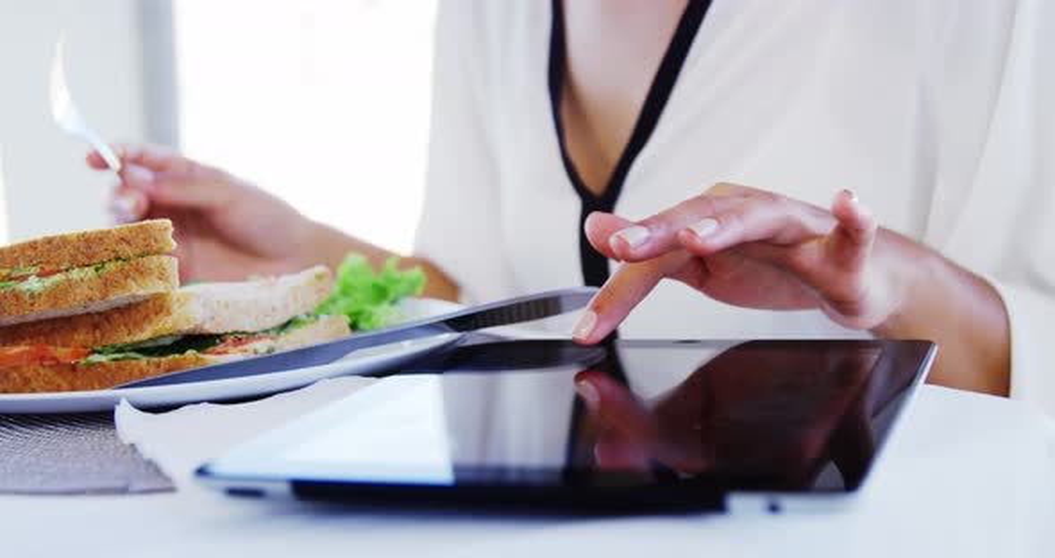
(1) 120 centimetres — is the tomato slice at pixel (236, 344) closer than that to the camera? Write 1 for yes and 0 for no.
Solution: 1
(2) Say the depth of the tablet computer.
Solution: The camera is separated from the tablet computer by 44 centimetres.
(3) Are the camera and the white napkin less than 74 centimetres apart? Write 1 for yes and 0 for no.
Solution: 1
